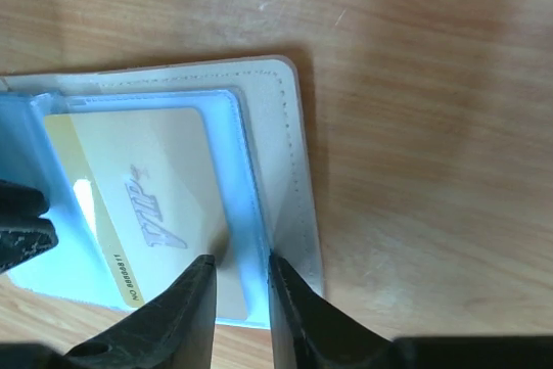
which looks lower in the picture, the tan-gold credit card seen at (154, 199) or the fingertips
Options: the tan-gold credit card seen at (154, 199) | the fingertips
the fingertips
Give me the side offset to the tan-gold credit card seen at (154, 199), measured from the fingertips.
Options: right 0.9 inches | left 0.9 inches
left 0.9 inches
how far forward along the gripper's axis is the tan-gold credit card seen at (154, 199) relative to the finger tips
0.5 inches
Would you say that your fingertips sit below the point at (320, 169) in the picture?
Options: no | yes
yes
